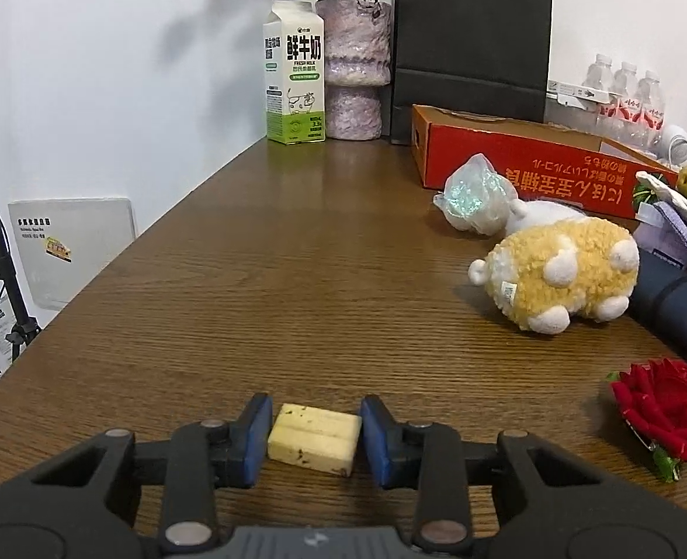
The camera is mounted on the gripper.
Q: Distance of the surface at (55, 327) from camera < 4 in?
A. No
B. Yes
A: A. No
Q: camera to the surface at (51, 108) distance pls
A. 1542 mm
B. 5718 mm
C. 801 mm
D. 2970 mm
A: C. 801 mm
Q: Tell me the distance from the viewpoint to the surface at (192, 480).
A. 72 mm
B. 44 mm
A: A. 72 mm
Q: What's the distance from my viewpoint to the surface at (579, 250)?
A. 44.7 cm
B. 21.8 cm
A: B. 21.8 cm
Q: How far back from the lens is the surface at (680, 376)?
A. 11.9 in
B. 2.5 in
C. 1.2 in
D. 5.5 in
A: D. 5.5 in
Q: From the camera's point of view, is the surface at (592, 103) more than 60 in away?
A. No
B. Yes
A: A. No
